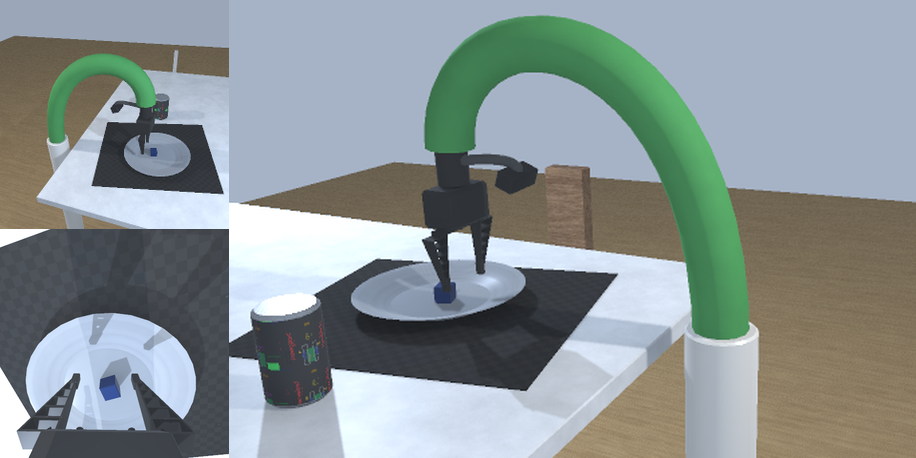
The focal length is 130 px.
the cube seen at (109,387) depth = 19.3 cm.
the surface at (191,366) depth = 19.1 cm.
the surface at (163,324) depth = 19.2 cm.
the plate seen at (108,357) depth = 20.3 cm.
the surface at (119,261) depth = 16.2 cm.
